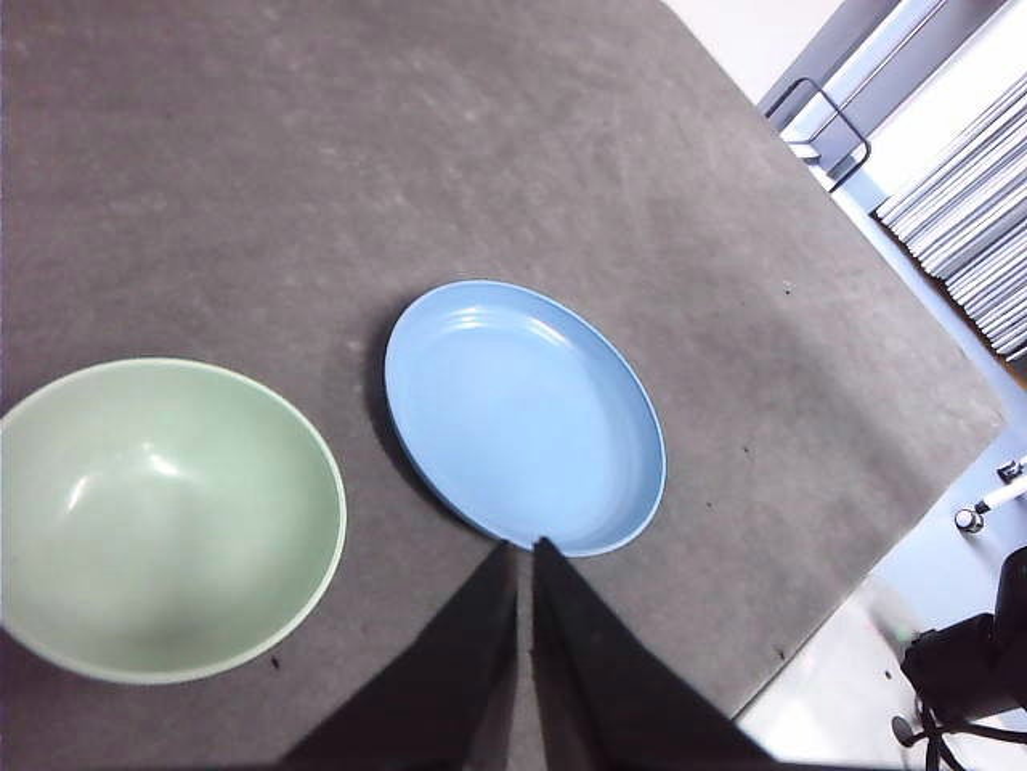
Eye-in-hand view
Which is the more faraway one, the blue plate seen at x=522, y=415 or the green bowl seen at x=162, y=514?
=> blue plate
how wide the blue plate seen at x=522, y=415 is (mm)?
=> 197
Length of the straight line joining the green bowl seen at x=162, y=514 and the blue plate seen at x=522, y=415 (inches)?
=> 8.5
